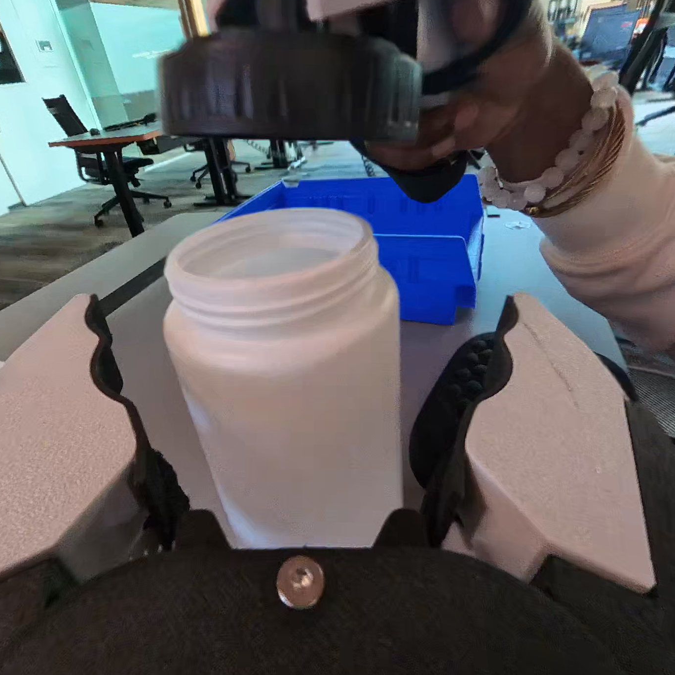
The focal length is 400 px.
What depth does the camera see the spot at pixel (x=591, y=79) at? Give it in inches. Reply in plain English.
The z-distance from the camera to the spot at pixel (x=591, y=79) is 8.1in.
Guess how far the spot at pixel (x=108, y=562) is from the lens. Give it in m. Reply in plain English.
Relative to the camera, the spot at pixel (x=108, y=562) sits at a depth of 0.065m.
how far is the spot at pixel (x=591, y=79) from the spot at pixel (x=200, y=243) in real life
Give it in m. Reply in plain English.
Between the spot at pixel (x=200, y=243) and the spot at pixel (x=591, y=79), the distance is 0.218m.
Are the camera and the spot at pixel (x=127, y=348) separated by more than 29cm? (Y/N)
Y
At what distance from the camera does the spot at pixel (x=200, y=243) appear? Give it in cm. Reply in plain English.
The camera sees the spot at pixel (x=200, y=243) at a depth of 11.8cm.
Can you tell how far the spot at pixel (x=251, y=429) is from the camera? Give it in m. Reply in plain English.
The range from the camera to the spot at pixel (x=251, y=429) is 0.119m.
